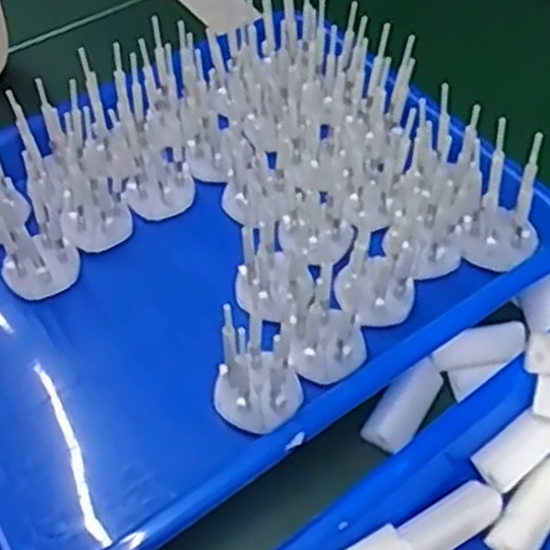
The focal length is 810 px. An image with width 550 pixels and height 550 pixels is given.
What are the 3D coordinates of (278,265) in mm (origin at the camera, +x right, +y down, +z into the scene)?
(1, -5, 418)

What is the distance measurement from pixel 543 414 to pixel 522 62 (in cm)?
90.9

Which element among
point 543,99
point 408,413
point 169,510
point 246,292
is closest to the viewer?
point 169,510

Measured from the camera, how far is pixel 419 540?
334 mm

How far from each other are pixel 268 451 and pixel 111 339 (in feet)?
0.362

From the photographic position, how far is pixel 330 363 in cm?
38.7

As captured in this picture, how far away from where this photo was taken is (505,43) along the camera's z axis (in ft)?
3.815

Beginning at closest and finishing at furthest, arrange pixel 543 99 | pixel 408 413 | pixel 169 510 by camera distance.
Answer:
pixel 169 510 → pixel 408 413 → pixel 543 99

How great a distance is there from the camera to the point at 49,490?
1.170 ft

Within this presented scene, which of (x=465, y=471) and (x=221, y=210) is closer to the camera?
(x=465, y=471)

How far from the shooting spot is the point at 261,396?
1.229ft

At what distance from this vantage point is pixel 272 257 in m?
0.418

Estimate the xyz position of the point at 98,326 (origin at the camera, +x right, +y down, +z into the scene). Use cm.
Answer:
(-9.0, 2.6, 41.3)

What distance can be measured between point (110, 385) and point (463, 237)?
7.58 inches

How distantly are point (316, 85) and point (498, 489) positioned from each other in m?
0.236

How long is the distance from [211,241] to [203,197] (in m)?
0.028

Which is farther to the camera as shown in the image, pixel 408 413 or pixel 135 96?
pixel 135 96

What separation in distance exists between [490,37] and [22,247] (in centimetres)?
93.5

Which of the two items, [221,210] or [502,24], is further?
[502,24]

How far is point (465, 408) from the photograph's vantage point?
13.97 inches

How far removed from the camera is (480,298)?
0.391 m

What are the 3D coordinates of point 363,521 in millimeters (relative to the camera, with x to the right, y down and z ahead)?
(34, 95, 331)

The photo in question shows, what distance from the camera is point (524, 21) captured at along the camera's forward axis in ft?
3.854
